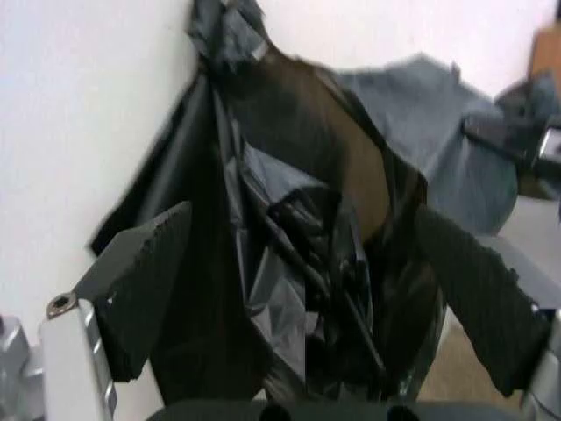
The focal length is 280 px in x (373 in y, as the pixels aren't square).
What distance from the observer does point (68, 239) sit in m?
0.22

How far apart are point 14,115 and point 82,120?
3.7 cm

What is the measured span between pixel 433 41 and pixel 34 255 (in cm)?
66.5

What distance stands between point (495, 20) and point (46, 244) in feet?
3.39

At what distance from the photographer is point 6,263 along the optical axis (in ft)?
0.64

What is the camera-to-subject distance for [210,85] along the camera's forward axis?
26.1 cm

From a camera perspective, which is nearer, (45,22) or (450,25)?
(45,22)

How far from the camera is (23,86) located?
0.597 ft

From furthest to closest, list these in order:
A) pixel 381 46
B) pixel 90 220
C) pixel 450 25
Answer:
pixel 450 25
pixel 381 46
pixel 90 220

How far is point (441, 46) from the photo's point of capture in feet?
1.95

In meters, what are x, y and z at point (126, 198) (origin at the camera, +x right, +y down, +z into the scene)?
(-0.130, -0.008, 0.238)

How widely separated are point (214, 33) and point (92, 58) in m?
0.10

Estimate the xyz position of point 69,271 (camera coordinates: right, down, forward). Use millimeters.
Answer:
(-167, 35, 221)

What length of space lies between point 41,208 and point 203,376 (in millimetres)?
196

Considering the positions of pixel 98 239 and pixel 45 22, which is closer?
pixel 45 22

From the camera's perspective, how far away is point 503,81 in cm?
89.0

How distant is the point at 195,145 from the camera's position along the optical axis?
0.852 feet

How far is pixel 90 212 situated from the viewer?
22.3cm

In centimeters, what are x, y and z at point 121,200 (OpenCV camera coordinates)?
(-13.3, -0.7, 23.6)

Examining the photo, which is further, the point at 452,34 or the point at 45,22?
the point at 452,34

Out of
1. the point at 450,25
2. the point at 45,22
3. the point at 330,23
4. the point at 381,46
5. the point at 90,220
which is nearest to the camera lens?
the point at 45,22

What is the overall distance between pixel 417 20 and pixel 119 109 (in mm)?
511

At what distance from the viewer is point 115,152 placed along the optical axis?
22.6 centimetres
